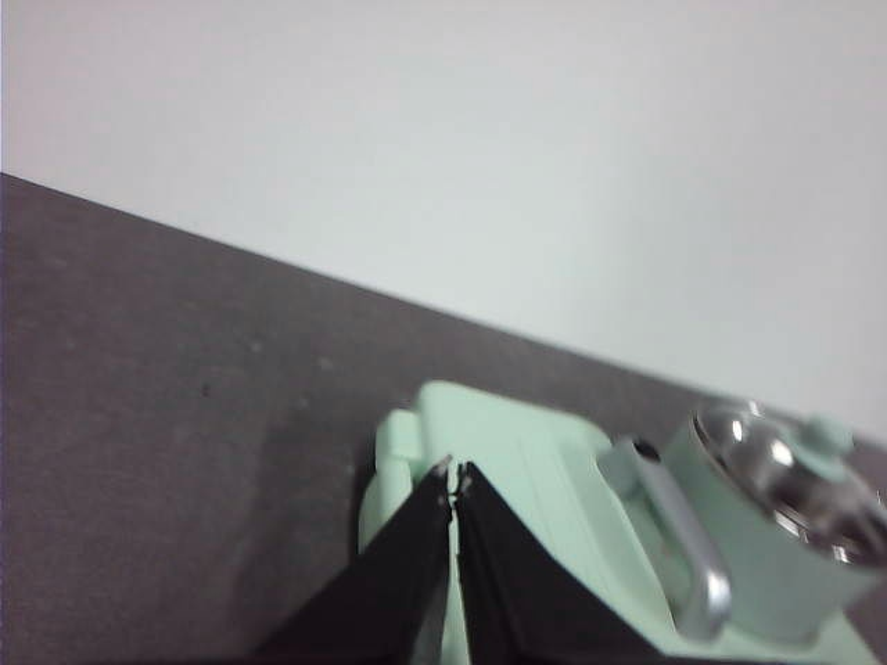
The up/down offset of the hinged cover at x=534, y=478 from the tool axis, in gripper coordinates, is 163 millimetres down.
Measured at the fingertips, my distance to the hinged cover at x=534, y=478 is 302 millimetres.
